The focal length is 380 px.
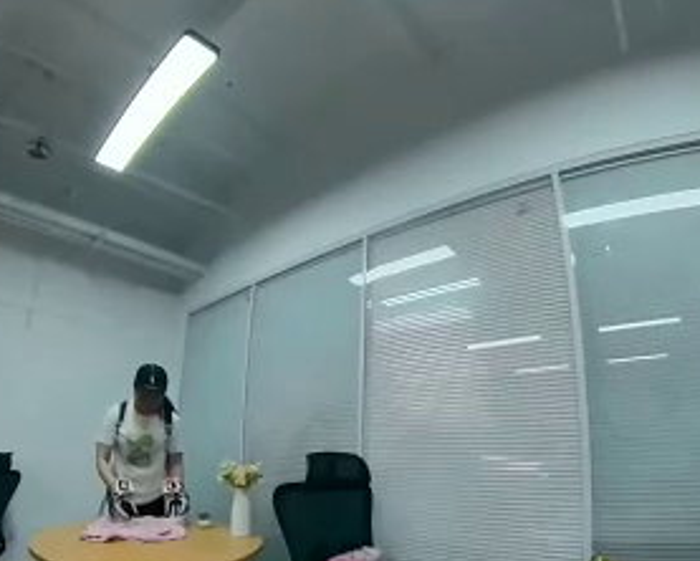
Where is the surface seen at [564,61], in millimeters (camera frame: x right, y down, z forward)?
(1060, -1216, 1789)

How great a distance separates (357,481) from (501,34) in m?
2.59

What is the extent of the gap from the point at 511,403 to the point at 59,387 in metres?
3.23

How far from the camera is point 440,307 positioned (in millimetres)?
1746

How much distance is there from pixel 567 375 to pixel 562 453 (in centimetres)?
30.2

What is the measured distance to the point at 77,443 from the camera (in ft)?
8.42

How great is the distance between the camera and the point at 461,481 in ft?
4.48

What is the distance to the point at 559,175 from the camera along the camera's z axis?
157.3 cm

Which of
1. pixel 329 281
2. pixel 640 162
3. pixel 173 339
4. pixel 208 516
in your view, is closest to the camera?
pixel 640 162

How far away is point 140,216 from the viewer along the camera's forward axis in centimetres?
357.7

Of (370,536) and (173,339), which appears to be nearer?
(370,536)

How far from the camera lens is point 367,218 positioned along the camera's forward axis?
2.28 m

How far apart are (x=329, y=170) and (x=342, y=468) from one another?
6.469 feet

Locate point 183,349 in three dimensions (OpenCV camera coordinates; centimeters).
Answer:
(-153.8, 58.2, 340.1)

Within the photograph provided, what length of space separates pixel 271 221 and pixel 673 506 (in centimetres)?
295.9

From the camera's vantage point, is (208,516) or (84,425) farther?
(84,425)

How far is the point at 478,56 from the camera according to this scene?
2193mm

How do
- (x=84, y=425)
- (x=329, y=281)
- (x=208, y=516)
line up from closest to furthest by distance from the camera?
(x=208, y=516) → (x=329, y=281) → (x=84, y=425)

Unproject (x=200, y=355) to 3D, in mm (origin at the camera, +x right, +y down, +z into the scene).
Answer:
(-1263, 583, 3132)

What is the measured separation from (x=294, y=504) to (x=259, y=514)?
38.38 inches

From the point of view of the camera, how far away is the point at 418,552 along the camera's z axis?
1.35m

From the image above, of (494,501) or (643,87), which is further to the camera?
(643,87)

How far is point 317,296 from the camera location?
7.741ft
